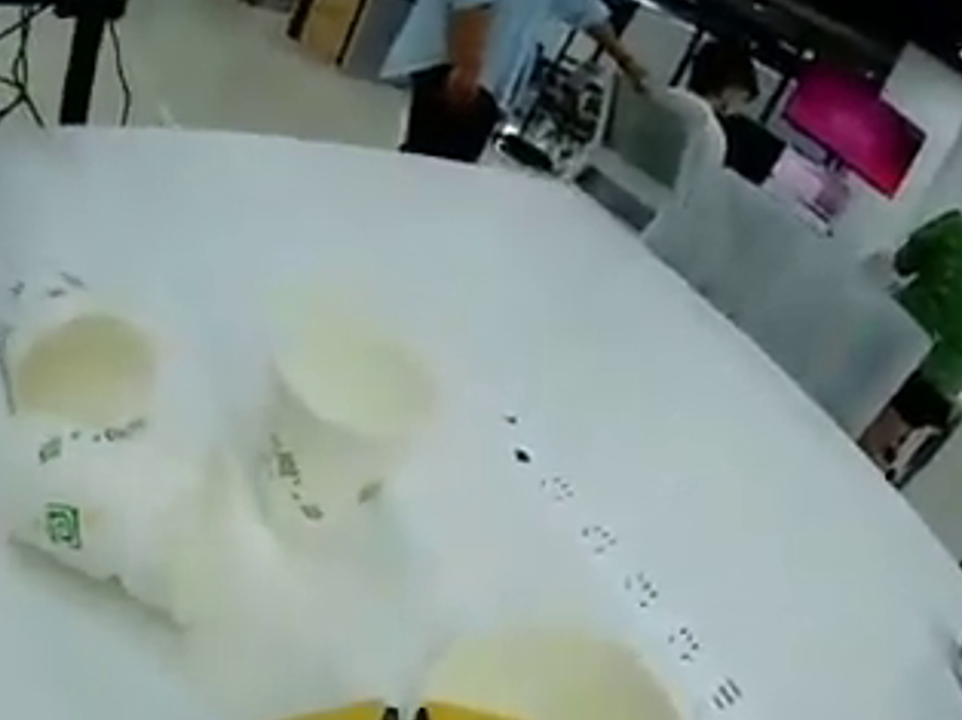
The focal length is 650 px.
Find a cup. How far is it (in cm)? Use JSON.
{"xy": [350, 409], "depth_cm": 26.3}
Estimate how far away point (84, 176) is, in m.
0.49
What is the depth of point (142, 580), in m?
0.21
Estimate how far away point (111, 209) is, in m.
0.47
